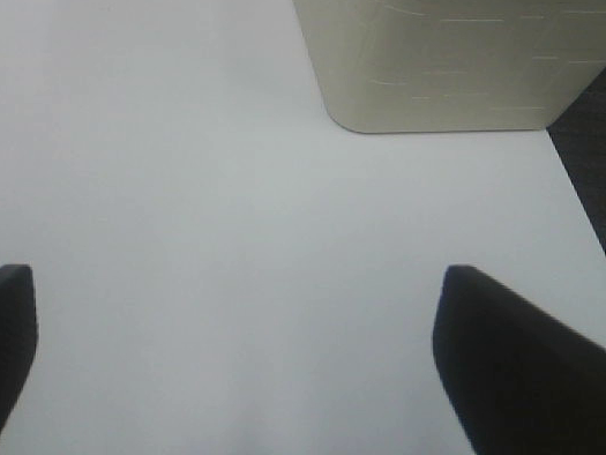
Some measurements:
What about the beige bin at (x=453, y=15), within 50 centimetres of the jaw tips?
Yes.

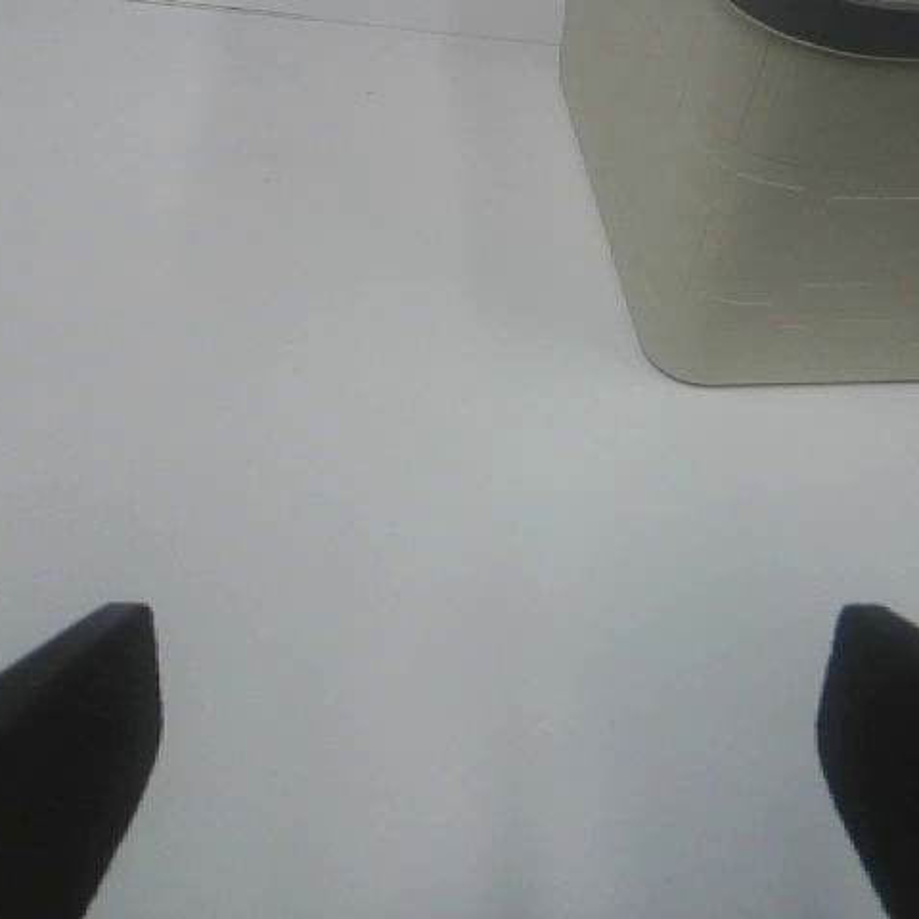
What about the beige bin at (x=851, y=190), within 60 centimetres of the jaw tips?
Yes.

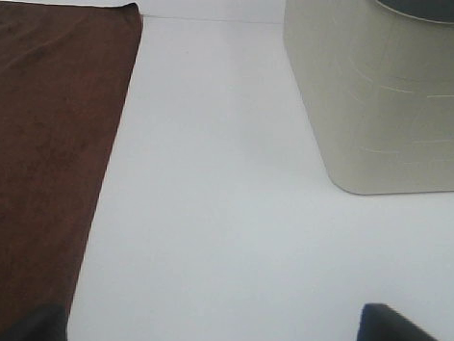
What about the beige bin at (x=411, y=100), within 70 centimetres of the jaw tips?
Yes.

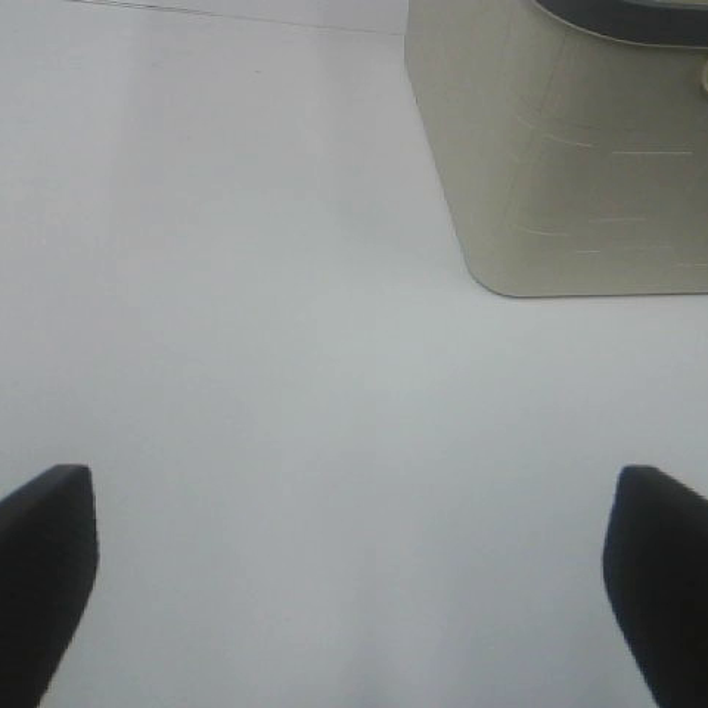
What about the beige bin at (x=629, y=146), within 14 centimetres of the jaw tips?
No.

